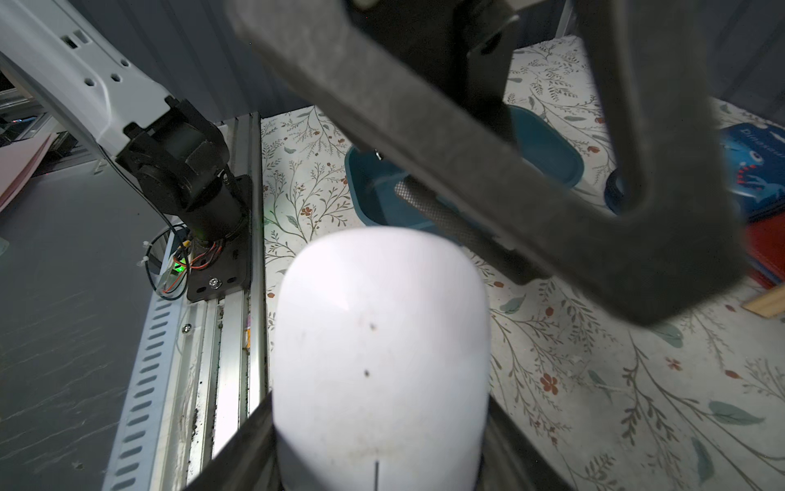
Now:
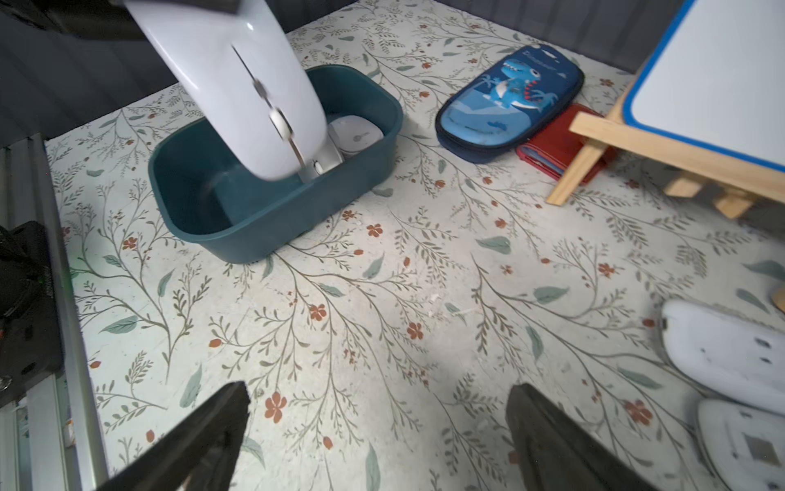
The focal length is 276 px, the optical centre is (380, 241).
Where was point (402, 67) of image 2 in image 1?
[571, 117]
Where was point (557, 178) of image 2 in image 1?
[767, 286]
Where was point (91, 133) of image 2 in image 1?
[291, 120]
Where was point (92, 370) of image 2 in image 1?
[268, 298]
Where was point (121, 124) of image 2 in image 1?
[312, 117]
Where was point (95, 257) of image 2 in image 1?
[281, 214]
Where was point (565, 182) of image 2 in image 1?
[780, 294]
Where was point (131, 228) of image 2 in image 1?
[309, 200]
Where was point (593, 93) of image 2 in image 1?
out of view
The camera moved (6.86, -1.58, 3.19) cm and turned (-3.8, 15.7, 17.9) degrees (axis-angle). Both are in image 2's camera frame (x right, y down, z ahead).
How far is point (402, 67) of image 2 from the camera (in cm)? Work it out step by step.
Same point in image 1: (571, 117)
Lens distortion: small, but non-square pixels can throw off triangulation
Depth ≈ 45.8 cm
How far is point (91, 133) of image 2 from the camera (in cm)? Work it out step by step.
Same point in image 1: (291, 120)
Lens distortion: small, but non-square pixels can throw off triangulation
Depth ≈ 42.4 cm
